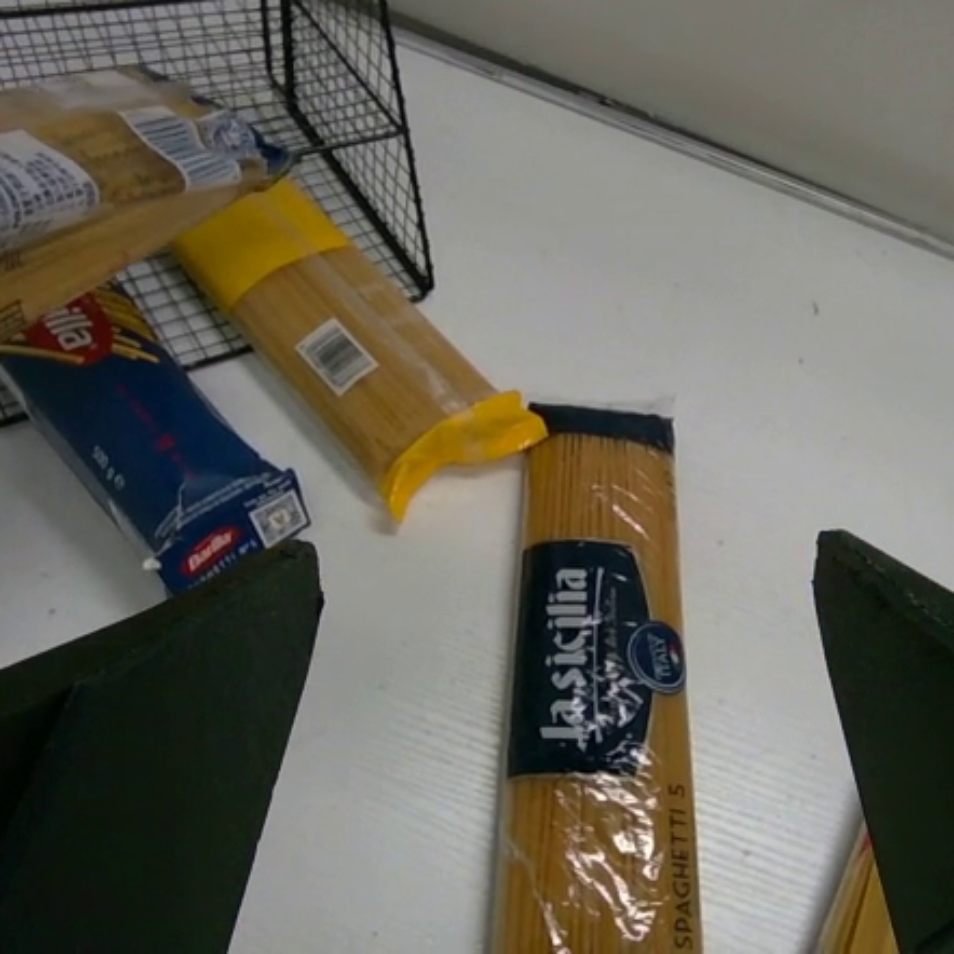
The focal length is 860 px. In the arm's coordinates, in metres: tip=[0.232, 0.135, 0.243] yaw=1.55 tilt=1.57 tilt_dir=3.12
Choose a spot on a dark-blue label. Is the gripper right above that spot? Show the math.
Dark-blue label: at (594, 661)
Going straight down, the gripper lands at: (462, 871)
Gap right in the image ≈ 0.044 m
Gap up in the image ≈ 0.075 m
Image right, in the arm's axes = (cos(yaw), sin(yaw)) = (cos(1.55), sin(1.55)) = (0.021, 1.000)
Image up, in the arm's axes = (-sin(yaw), cos(yaw)) = (-1.000, 0.021)
Move = gap right * image right + gap up * image up = 0.044 * (0.021, 1.000) + 0.075 * (-1.000, 0.021) = (-0.074, 0.046) m
Goal = tip + move = (0.232, 0.135) + (-0.074, 0.046) = (0.158, 0.181) m
Length of the move = sqrt((-0.074)^2 + 0.046^2) = 0.087 m
Lined up (within 0.02 m)? 0.087 >= 0.02, so no
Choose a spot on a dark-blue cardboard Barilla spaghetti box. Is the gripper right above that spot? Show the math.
Dark-blue cardboard Barilla spaghetti box: at (104, 391)
Going straight down, the gripper lands at: (462, 871)
Gap right in the image ≈ -0.167 m
Gap up in the image ≈ 0.159 m
Image right, in the arm's axes = (cos(yaw), sin(yaw)) = (cos(1.55), sin(1.55)) = (0.021, 1.000)
Image up, in the arm's axes = (-sin(yaw), cos(yaw)) = (-1.000, 0.021)
Move = gap right * image right + gap up * image up = -0.167 * (0.021, 1.000) + 0.159 * (-1.000, 0.021) = (-0.163, -0.164) m
Goal = tip + move = (0.232, 0.135) + (-0.163, -0.164) = (0.069, -0.029) m
Length of the move = sqrt((-0.163)^2 + (-0.164)^2) = 0.231 m
Lined up (within 0.02 m)? 0.231 >= 0.02, so no
